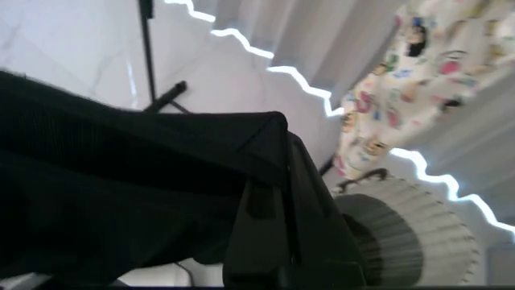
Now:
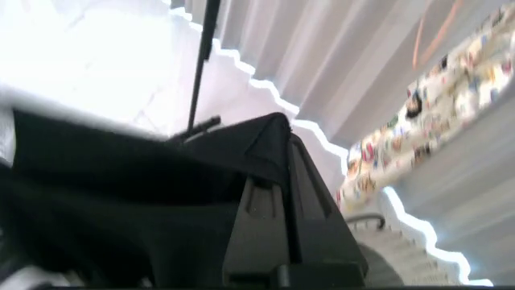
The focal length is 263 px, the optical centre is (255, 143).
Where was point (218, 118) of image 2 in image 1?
[183, 83]
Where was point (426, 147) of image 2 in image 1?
[456, 97]
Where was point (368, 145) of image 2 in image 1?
[363, 93]
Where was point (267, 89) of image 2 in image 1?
[233, 36]
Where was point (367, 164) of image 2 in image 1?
[366, 116]
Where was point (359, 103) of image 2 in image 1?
[337, 37]
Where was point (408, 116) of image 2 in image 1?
[410, 55]
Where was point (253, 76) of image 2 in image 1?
[213, 26]
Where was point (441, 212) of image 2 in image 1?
[431, 138]
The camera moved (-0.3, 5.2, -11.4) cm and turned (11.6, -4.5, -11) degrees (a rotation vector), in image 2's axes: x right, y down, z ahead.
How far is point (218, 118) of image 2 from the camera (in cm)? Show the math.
Match in image 1: (183, 83)
Lens distortion: small
Corrected for the turn = (183, 83) rotated by (-11.6, 4.5, 11) degrees = (214, 127)
Disparity in y = 127 − 118 = 9 px, too small to triangulate
Depth by eye ≈ 139.6 cm
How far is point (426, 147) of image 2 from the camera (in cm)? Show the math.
Match in image 1: (456, 97)
Lens distortion: small
Corrected for the turn = (456, 97) rotated by (-11.6, 4.5, 11) degrees = (491, 193)
Disparity in x = 491 − 426 = 65 px
Pixels from centre = 491 − 255 = 236 px
Depth = (focal length × move right − pixels from centre × move ahead) ÷ disparity = (263 × (-0.3) − 236 × (-11.4)) ÷ 65 = (-78.9 − (-2690.4)) ÷ 65 = 2611.5 ÷ 65 = 40.2 cm
